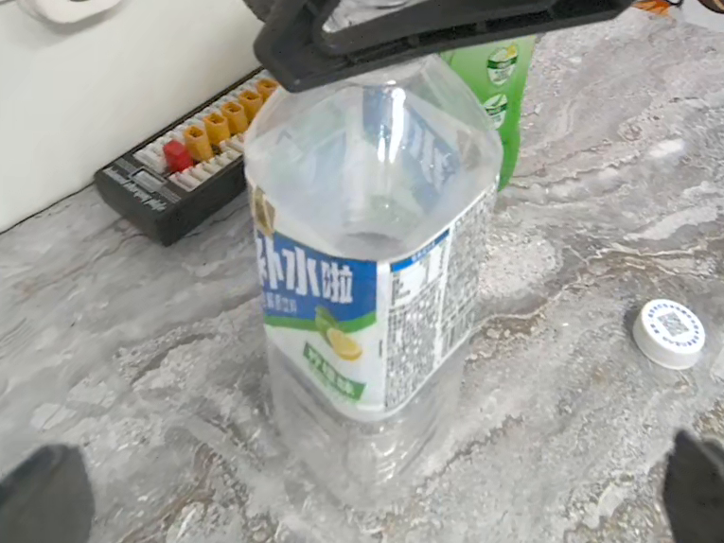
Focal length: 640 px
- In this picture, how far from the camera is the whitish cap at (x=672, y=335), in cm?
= 31.6
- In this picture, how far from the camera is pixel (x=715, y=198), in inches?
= 15.6
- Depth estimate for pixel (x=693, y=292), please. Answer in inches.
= 13.7
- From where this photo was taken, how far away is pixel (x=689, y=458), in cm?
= 9.4
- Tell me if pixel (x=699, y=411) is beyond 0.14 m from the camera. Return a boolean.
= true
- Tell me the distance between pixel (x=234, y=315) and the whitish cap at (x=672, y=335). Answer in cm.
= 21.3
